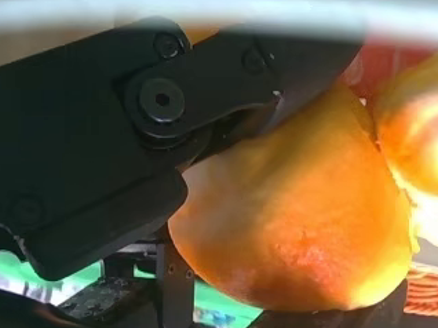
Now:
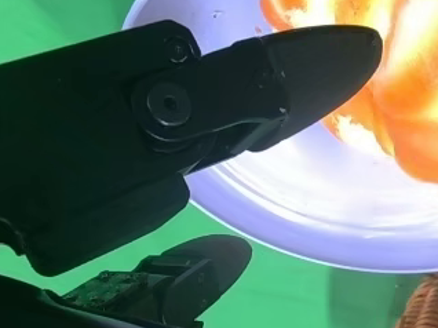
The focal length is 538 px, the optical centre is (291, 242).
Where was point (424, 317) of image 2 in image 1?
hidden
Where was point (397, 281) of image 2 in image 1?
hidden
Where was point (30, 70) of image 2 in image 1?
on the gripper
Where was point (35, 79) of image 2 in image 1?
on the gripper
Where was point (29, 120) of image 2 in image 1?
on the gripper
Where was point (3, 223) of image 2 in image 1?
on the gripper
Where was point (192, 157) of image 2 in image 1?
on the gripper
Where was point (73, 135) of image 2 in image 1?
on the gripper
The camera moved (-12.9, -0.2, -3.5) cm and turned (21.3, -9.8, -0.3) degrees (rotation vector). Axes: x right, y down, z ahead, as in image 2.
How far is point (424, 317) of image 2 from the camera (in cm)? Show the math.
Match in image 1: hidden, so can't triangulate
Estimated depth ≈ 30.0 cm
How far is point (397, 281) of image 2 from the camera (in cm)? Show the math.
Match in image 1: hidden, so can't triangulate
Estimated depth ≈ 35.5 cm
